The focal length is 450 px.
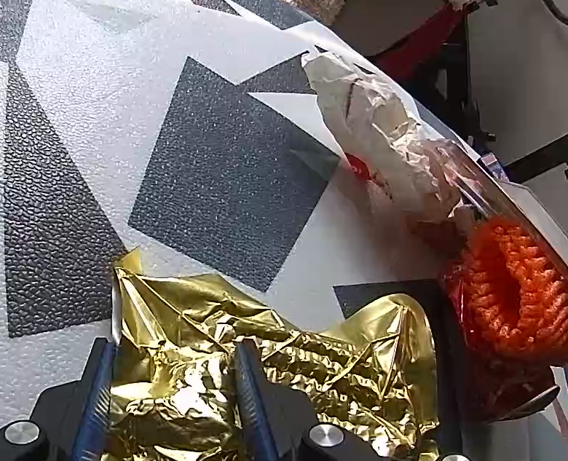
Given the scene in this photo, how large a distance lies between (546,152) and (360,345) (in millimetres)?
1128

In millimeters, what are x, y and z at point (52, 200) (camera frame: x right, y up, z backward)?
(-82, 11, -145)

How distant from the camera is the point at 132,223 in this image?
0.532ft

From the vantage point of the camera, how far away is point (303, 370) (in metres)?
0.139

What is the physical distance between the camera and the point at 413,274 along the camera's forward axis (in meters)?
0.277

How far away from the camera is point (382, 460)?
0.077 metres

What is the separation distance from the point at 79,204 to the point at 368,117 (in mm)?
167

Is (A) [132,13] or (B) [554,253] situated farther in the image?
(A) [132,13]

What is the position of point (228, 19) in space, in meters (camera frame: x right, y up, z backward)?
(-0.038, 0.173, -0.338)

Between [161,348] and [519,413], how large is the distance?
0.199 meters

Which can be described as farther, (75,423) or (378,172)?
(378,172)

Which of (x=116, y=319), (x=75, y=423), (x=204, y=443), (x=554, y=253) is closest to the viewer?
(x=75, y=423)

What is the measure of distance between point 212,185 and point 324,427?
0.467 feet

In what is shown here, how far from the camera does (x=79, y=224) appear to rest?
147 millimetres

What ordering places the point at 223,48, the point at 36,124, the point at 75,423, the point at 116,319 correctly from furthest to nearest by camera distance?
1. the point at 223,48
2. the point at 36,124
3. the point at 116,319
4. the point at 75,423

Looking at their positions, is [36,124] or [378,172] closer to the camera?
[36,124]

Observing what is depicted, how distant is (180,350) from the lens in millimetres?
126

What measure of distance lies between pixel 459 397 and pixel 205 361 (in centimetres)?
18.3

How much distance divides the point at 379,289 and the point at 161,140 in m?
0.138

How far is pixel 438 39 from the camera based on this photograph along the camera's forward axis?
3.159ft

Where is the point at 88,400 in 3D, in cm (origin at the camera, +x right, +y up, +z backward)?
(-3.9, -3.6, -8.2)

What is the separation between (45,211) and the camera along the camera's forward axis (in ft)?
0.461

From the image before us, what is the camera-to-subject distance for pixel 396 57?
100.4cm
